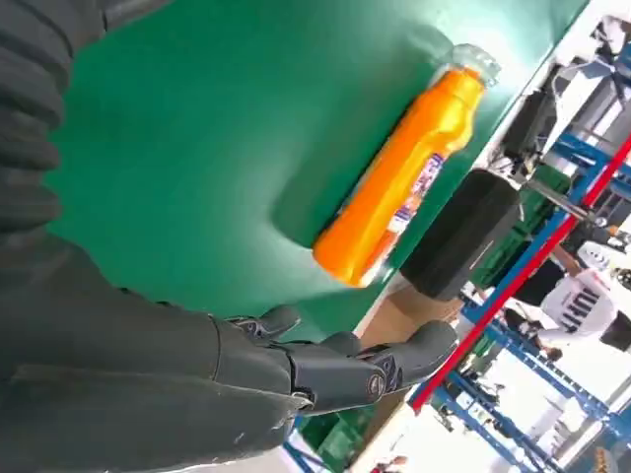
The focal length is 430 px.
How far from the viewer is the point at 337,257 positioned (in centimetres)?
48.2

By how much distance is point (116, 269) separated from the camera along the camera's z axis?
13.24 inches

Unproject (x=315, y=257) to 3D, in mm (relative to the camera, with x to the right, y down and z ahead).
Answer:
(1, 24, 495)

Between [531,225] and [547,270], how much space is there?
0.53 m

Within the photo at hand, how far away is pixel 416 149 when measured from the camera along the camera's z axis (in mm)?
445

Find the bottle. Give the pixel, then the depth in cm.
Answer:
(395, 177), 45.4 cm

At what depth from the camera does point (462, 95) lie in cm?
44.4

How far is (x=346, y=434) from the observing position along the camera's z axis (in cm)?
287.4

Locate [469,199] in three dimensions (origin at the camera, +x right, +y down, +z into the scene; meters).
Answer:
(0.280, -0.067, 0.753)

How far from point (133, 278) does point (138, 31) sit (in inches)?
7.51

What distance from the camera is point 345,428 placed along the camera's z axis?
2886 mm

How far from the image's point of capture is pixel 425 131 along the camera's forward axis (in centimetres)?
44.1

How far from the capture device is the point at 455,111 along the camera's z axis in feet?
1.45
